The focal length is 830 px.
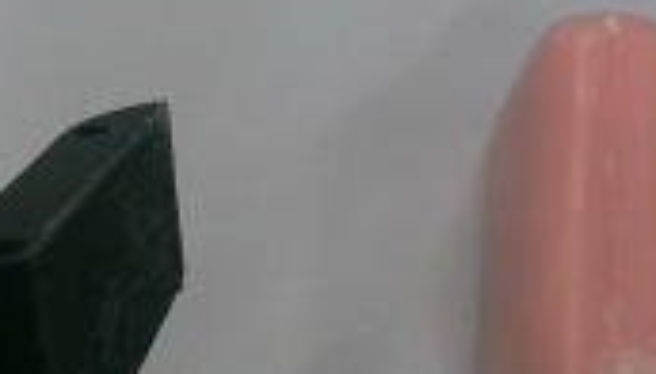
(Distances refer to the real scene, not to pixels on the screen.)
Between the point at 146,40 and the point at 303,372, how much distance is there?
8.9cm

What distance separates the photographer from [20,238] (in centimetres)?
7.8

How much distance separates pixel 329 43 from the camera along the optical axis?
0.206 m

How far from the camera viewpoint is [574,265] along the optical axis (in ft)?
0.440

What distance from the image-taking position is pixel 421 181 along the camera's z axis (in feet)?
0.638

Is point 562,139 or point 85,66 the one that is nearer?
point 562,139

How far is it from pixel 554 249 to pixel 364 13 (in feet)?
0.311

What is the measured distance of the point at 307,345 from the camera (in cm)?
18.2

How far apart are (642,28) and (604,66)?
0.45 inches

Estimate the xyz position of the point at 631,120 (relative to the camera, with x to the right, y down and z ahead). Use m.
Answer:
(0.053, -0.012, 0.141)

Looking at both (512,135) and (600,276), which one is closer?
(600,276)

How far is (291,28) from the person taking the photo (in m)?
0.207

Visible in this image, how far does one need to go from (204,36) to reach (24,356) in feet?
0.456

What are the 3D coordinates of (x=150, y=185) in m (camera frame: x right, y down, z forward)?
(-0.021, 0.000, 0.103)

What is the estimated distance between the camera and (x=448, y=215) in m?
0.192

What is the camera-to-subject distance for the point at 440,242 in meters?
0.190

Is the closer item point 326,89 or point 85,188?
point 85,188

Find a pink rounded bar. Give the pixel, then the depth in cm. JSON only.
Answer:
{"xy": [589, 242], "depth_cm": 13.5}
